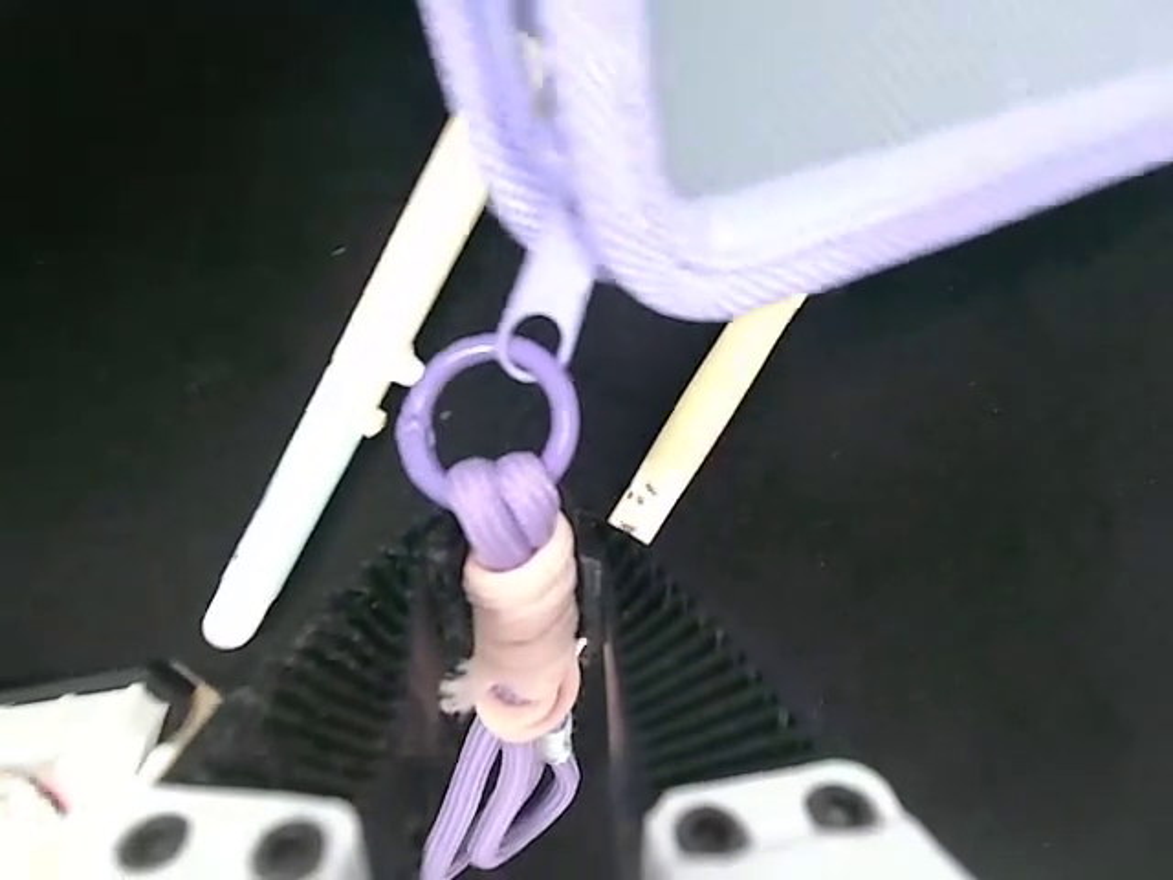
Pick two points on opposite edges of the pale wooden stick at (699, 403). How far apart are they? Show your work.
Real span ≈ 1.2 cm
Endpoints: (682, 393), (728, 422)
Span in the image = √((728 - 682)² + (422 - 393)²) = 54 px
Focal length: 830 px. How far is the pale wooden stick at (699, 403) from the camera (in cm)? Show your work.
Depth = focal length · real span / span in the image = 830 · 1.2 / 54 = 18.4 cm
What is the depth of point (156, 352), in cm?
17.0
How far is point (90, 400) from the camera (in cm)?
17.2
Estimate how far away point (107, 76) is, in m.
0.153
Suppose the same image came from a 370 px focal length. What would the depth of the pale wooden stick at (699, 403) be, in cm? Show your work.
Depth = focal length · real span / span in the image = 370 · 1.2 / 54 = 8.2 cm
